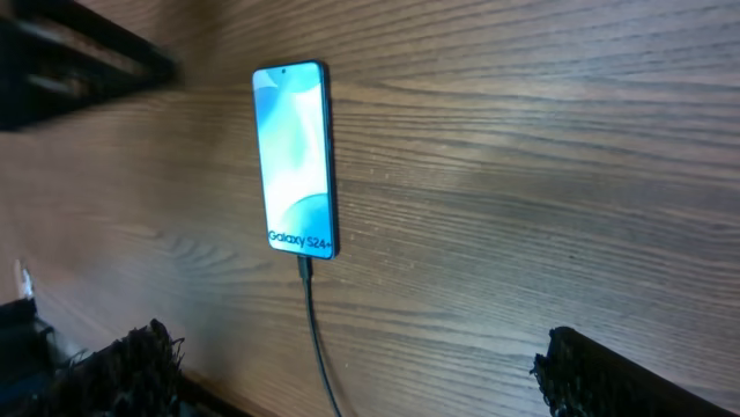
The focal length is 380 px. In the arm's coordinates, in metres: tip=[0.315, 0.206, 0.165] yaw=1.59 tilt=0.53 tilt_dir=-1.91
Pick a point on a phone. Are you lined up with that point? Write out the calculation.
Phone: at (291, 88)
Spot straight below the gripper: (498, 204)
Error right in the image ≈ -0.162 m
Error up in the image ≈ 0.074 m
Image right, in the arm's axes = (cos(yaw), sin(yaw)) = (cos(1.59), sin(1.59)) = (-0.019, 1.000)
Image up, in the arm's axes = (-sin(yaw), cos(yaw)) = (-1.000, -0.019)
Move = error right × image right + error up × image up = -0.162 × (-0.019, 1.000) + 0.074 × (-1.000, -0.019) = (-0.071, -0.163) m
Target = tip + move = (0.315, 0.206) + (-0.071, -0.163) = (0.244, 0.043) m
Length of the move = √((-0.071)² + (-0.163)²) = 0.178 m
Lined up (within 0.02 m)? 0.178 ≥ 0.02, so no
